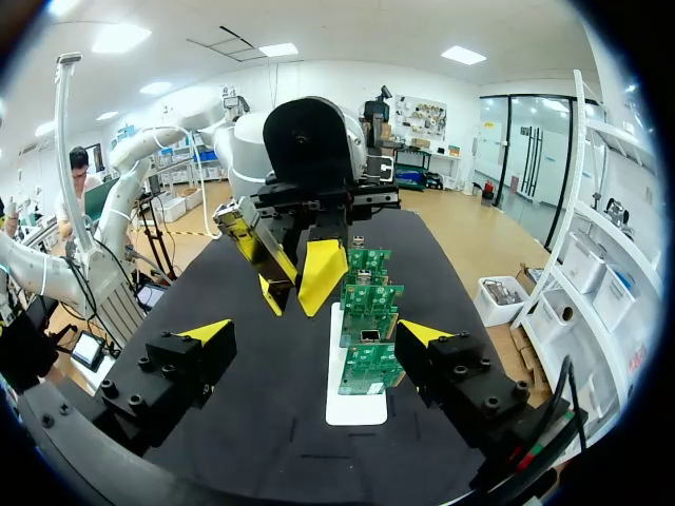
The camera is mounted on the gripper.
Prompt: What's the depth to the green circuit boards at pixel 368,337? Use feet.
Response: 0.6ft

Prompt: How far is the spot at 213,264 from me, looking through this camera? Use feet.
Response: 1.7ft

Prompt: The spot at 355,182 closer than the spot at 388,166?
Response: yes

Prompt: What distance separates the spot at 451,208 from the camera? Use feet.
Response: 9.7ft

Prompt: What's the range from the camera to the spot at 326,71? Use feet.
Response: 10.4ft

